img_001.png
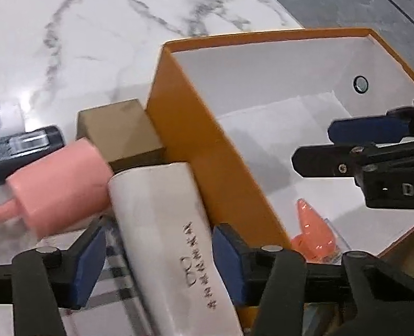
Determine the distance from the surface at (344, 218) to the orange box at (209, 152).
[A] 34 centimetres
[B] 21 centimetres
B

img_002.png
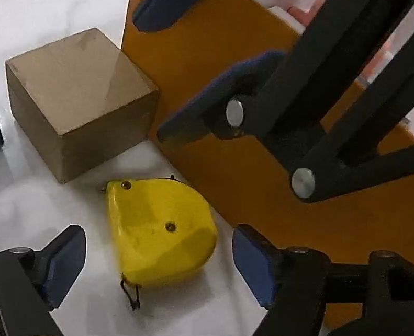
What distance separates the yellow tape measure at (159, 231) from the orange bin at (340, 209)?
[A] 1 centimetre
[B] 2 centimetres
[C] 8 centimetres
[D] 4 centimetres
C

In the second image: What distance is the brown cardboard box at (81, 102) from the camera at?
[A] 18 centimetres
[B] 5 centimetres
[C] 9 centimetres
A

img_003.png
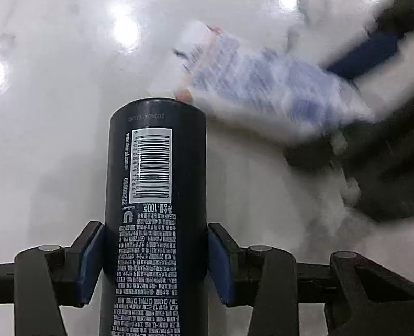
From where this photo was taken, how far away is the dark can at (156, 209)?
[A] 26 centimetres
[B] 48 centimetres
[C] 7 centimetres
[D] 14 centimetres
D

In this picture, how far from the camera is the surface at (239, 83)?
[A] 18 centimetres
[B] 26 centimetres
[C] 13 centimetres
A

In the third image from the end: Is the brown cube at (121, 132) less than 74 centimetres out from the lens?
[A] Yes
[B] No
A

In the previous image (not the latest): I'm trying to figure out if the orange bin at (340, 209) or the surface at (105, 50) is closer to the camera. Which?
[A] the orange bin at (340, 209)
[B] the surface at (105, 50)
A

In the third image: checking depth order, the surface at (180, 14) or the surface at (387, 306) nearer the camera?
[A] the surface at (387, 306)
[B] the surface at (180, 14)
A

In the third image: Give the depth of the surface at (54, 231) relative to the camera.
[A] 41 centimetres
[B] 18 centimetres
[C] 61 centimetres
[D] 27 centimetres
B

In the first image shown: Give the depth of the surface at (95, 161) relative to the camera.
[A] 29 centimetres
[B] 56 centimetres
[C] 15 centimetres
A

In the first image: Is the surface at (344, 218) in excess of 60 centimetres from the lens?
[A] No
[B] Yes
A

